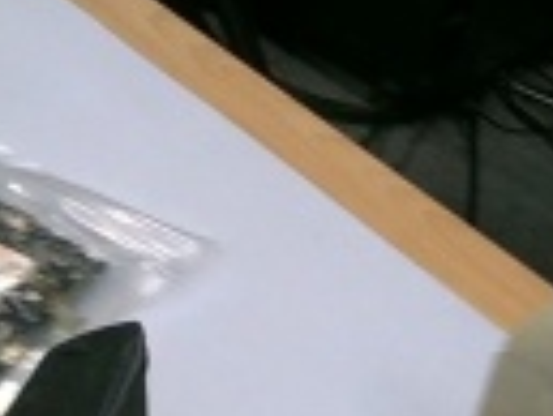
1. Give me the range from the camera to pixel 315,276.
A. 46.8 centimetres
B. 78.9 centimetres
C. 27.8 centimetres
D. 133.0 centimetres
A
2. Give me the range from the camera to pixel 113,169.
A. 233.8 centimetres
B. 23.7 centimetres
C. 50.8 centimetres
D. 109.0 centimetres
C
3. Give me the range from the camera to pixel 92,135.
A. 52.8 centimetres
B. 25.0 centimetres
A
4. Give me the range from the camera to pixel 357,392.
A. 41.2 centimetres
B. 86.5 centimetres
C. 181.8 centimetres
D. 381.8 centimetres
A
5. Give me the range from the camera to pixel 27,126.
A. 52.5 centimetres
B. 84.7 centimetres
A
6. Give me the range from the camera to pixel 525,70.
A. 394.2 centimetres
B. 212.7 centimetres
B
